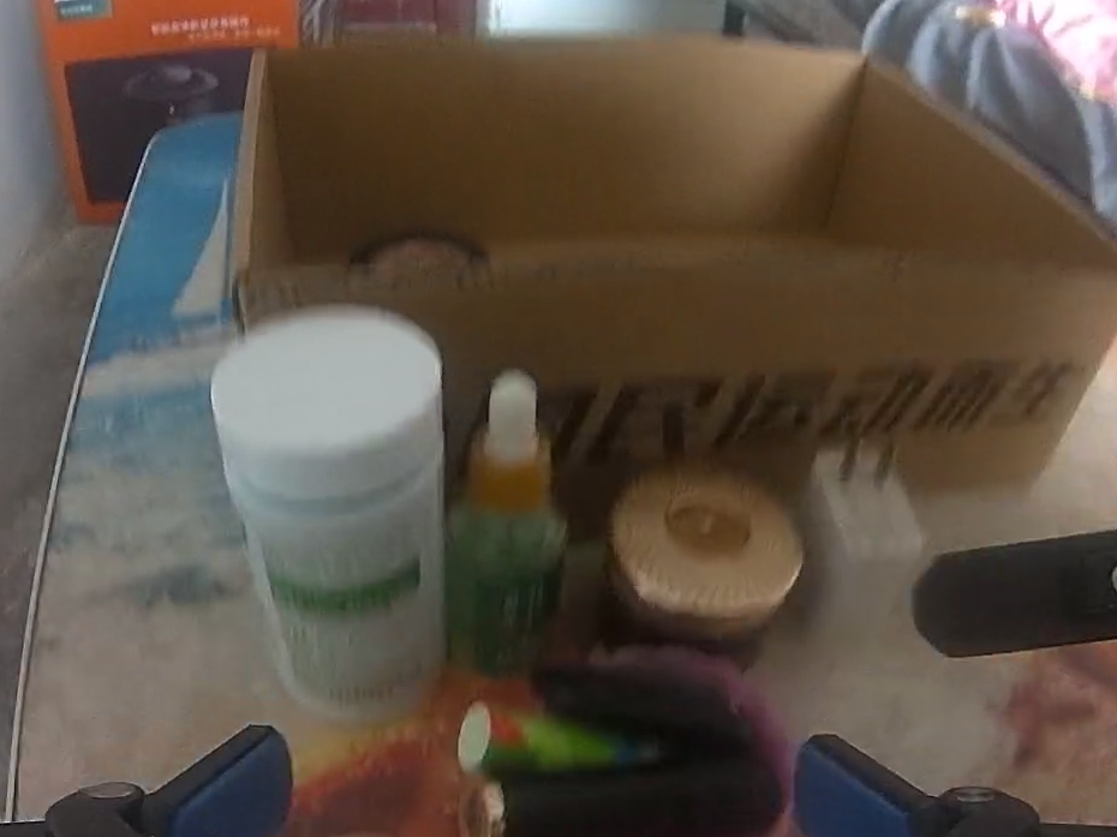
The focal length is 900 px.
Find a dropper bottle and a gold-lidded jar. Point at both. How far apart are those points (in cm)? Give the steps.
Dropper bottle: at (502, 534), depth ≈ 22.4 cm
Gold-lidded jar: at (709, 556), depth ≈ 24.5 cm
Offset in the image plane ≈ 5.6 cm
Depth offset = 24.5 - 22.4 = 2.1 cm
Straight-line distance = √(offset in the image plane² + depth offset²) = √(5.6² + 2.1²) = 6.0 cm
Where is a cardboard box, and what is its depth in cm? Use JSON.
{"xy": [155, 19], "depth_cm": 107.1}
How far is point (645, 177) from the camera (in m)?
0.43
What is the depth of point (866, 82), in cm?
40.2
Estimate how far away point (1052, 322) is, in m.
0.27
